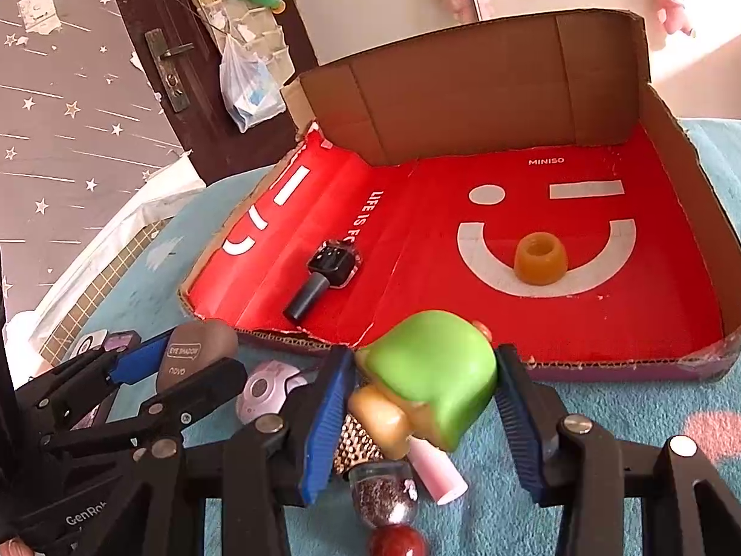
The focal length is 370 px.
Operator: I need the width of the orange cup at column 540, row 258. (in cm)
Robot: My estimate is 3.4 centimeters.
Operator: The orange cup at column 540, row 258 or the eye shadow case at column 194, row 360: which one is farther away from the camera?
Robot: The orange cup, I'd say.
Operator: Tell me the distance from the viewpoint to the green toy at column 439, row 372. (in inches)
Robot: The green toy at column 439, row 372 sits about 3.7 inches away.
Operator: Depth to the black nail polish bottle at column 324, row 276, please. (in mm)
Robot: It's about 279 millimeters away.
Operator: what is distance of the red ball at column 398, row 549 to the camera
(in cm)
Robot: Looks like 12.3 centimeters.
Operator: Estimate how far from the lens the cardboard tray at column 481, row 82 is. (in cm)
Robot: I'd estimate 32.4 centimeters.
